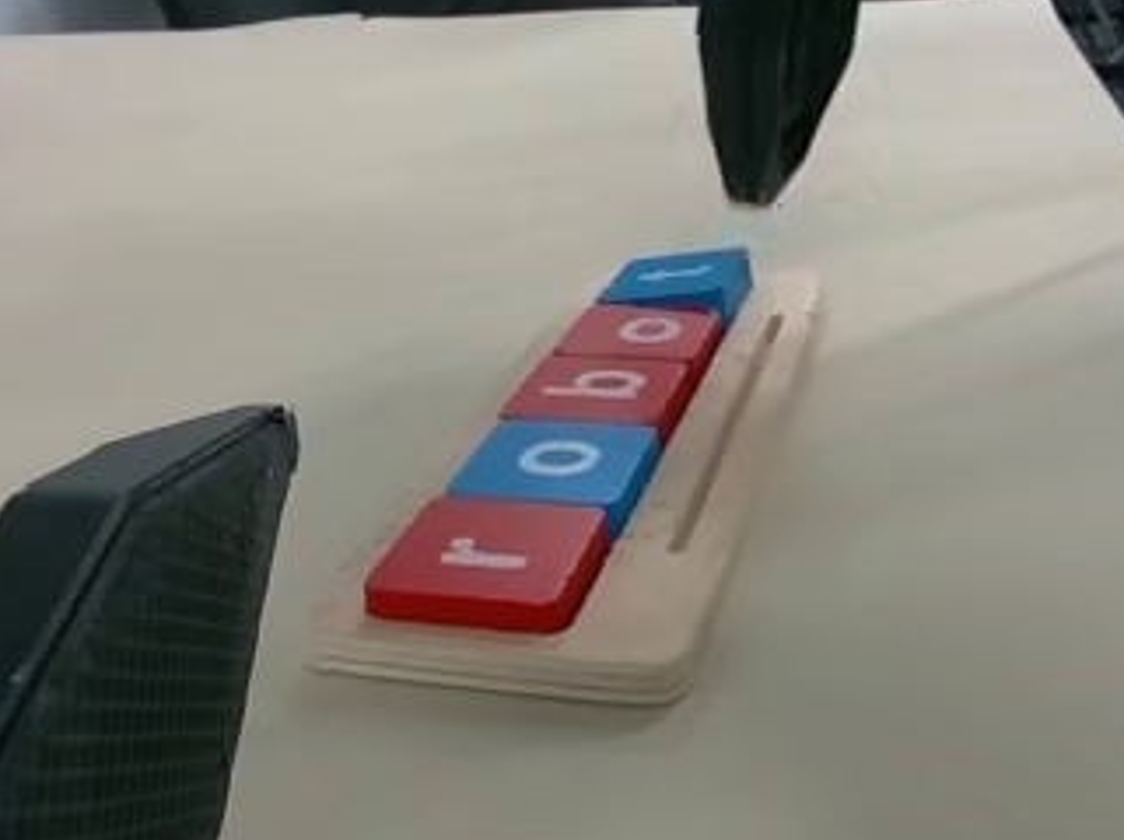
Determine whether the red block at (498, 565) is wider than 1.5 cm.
Yes
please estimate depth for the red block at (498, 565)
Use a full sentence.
The red block at (498, 565) lies at roughly 19.7 cm from the camera.
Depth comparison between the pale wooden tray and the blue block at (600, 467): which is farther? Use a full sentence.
Comparing the pale wooden tray with the blue block at (600, 467), the object at greater depth is the blue block.
